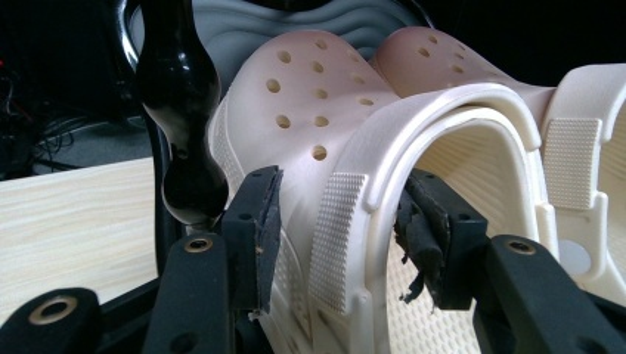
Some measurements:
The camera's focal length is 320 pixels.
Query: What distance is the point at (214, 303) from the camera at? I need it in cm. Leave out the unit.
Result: 5.5
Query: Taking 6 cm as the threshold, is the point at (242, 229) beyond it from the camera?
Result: yep
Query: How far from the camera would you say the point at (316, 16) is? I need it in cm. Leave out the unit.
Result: 28.7
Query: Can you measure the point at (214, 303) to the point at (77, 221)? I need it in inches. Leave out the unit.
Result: 14.4
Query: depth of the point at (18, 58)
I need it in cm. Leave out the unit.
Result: 145.2
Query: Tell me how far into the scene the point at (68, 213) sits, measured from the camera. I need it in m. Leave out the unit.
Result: 0.345
